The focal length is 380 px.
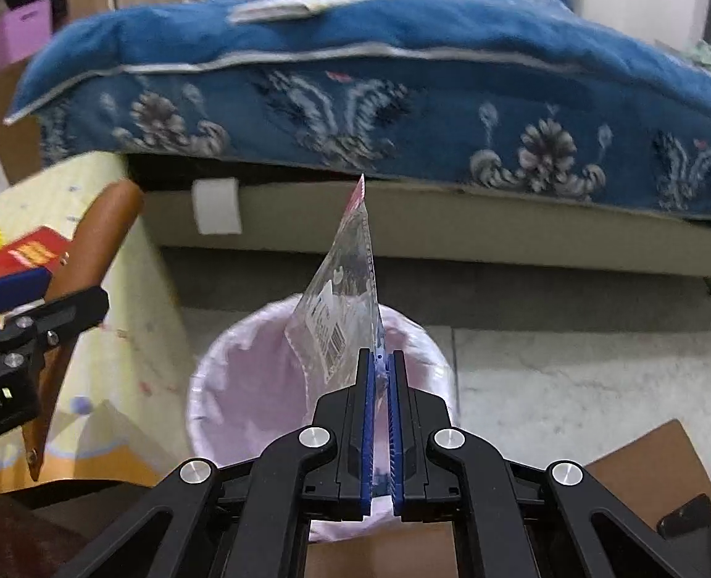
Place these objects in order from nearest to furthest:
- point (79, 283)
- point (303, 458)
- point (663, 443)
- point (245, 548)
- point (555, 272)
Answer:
point (245, 548) → point (303, 458) → point (79, 283) → point (663, 443) → point (555, 272)

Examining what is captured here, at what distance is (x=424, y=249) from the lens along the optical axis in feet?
2.252

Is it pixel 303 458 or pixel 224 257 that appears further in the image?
pixel 224 257

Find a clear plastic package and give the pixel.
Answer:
(342, 301)

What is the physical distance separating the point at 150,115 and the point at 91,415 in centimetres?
48.4

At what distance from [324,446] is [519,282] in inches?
33.65

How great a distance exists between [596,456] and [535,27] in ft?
2.314

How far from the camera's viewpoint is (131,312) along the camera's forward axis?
327 mm

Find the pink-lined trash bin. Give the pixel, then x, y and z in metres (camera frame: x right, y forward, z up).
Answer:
(253, 381), at (-0.123, 0.437, -0.112)

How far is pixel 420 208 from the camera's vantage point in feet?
2.019

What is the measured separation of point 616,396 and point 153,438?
0.784 m

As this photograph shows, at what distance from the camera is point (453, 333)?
0.747 m

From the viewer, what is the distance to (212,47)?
16.13 inches

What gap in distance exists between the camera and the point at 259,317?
0.431 metres

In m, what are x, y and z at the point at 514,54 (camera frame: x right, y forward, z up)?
(0.197, 0.383, 0.295)

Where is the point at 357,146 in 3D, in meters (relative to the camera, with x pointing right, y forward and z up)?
(0.001, 0.510, 0.199)

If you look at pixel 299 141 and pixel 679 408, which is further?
pixel 679 408

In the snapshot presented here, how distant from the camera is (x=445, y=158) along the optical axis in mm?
510

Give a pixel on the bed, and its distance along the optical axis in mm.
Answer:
[407,54], 402 mm

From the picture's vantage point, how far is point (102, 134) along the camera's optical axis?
1.704 ft
